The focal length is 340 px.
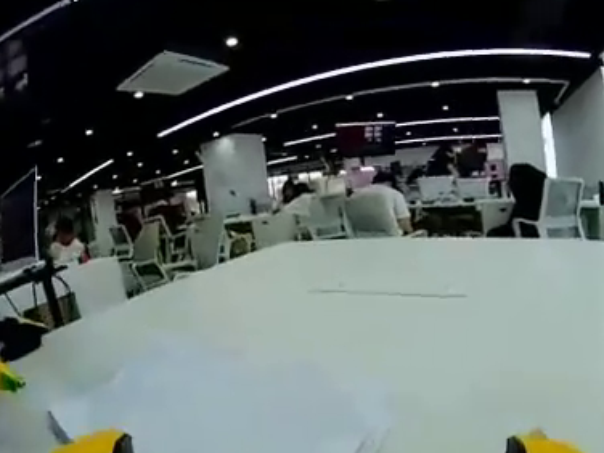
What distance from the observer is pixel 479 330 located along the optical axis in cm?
36.0

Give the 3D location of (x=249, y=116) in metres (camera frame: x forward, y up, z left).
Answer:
(5.681, 1.953, 0.912)

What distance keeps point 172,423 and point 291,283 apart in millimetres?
469

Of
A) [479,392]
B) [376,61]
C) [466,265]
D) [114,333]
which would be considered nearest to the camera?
[479,392]

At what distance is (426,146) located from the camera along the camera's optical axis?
18.071 ft

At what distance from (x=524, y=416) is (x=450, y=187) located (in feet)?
11.976

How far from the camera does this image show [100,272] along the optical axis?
1949mm

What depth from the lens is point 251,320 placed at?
508 mm

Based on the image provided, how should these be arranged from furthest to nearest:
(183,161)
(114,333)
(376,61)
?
1. (183,161)
2. (376,61)
3. (114,333)

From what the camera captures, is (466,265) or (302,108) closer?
(466,265)

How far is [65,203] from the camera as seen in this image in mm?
5423

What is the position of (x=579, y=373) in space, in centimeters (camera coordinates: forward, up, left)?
(21.8, -12.6, -26.6)

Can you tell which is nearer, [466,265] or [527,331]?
[527,331]

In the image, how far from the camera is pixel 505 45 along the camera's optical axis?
3.149 metres

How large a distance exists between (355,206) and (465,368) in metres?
2.413

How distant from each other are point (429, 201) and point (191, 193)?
3.806m

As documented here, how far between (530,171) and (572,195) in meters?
0.523

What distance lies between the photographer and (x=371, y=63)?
153.83 inches

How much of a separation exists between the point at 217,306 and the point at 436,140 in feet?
19.384

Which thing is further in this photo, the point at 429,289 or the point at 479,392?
the point at 429,289

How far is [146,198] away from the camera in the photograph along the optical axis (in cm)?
500.8

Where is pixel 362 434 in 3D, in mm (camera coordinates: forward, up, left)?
(213, -153, -44)

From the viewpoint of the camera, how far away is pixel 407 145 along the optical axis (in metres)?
5.670
